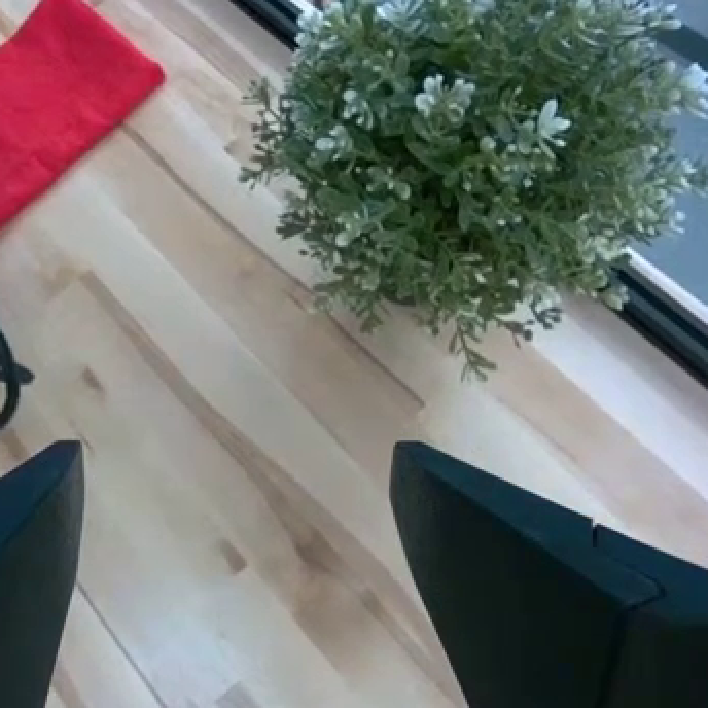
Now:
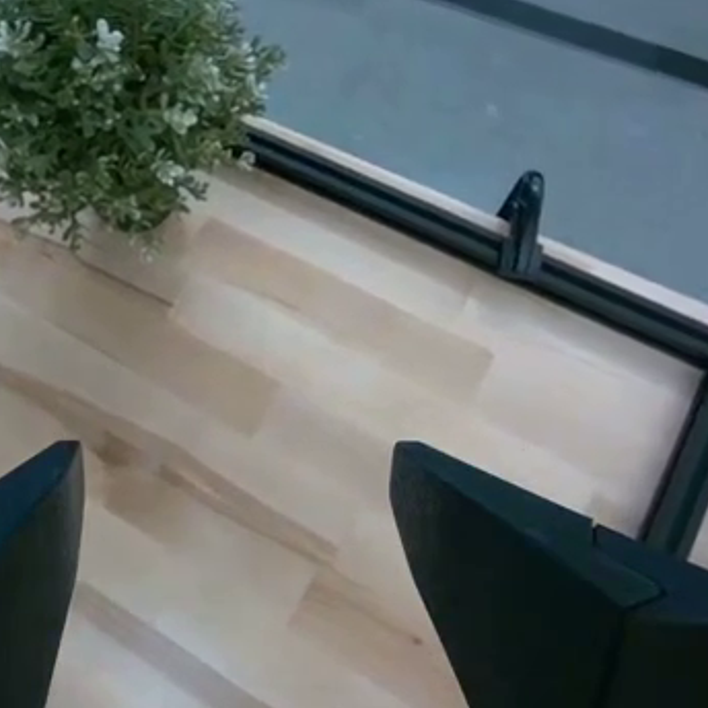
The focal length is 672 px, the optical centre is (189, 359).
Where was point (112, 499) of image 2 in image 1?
[303, 608]
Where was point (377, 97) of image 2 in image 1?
hidden
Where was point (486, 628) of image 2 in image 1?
on the gripper
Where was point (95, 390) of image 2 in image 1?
[312, 474]
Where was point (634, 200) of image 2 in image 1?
out of view
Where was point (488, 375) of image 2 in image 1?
out of view
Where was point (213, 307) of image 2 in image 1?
[472, 423]
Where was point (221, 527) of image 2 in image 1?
[420, 689]
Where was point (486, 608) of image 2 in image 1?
on the gripper
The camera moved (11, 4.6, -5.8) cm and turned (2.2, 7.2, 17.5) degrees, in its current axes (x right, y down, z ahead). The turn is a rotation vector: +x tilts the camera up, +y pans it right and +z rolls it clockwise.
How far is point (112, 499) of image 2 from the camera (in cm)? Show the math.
Same point in image 1: (303, 608)
Lens distortion: small
Corrected for the turn = (303, 608) rotated by (-2.2, -7.2, -17.5) degrees = (292, 599)
Shift in x = 292 - 112 = 180 px
Pixels from centre = 292 - 189 = 103 px
Depth = (focal length * move right - pixels from centre * move ahead) / shift = (672 * 11 - 103 * (-5.8)) / 180 = (7392 - (-597.4)) / 180 = 7989.4 / 180 = 44.4 cm
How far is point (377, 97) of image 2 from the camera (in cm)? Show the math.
Same point in image 1: hidden, so can't triangulate
Depth ≈ 159.3 cm
